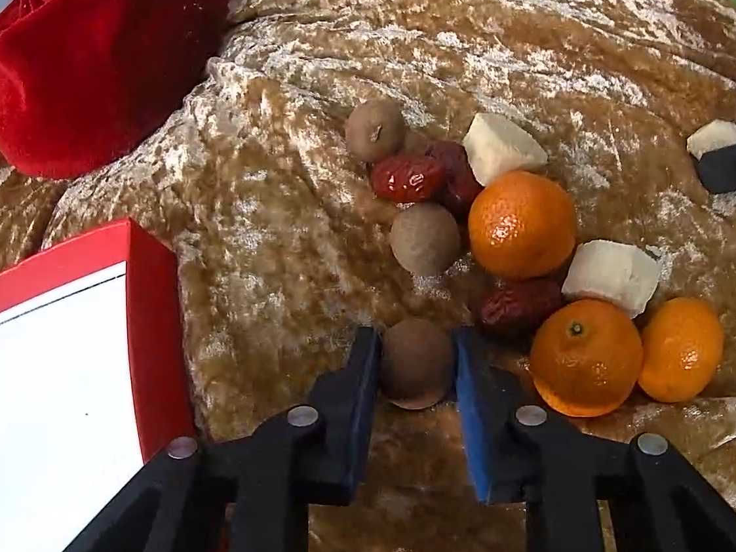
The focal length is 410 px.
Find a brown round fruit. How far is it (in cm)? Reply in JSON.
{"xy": [414, 370], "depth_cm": 10.6}
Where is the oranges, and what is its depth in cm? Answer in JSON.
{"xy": [586, 358], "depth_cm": 9.6}
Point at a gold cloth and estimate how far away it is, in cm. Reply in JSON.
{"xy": [566, 80], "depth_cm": 15.7}
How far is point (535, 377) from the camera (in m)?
0.11
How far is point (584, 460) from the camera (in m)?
0.06
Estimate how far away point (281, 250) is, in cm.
13.2
